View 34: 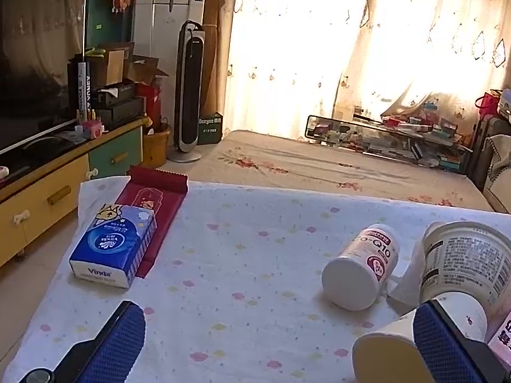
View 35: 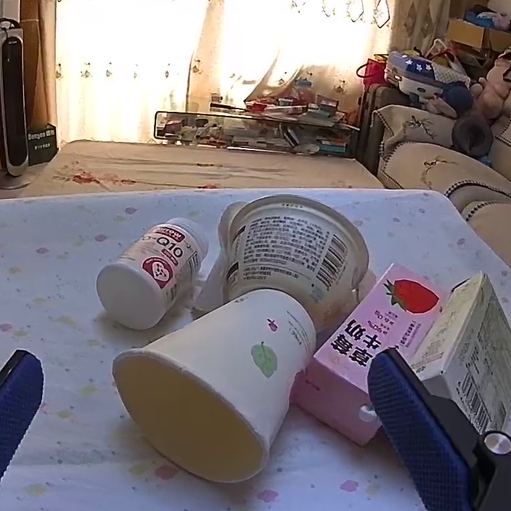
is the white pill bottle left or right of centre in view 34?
Right
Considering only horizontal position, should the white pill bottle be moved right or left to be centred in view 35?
Right
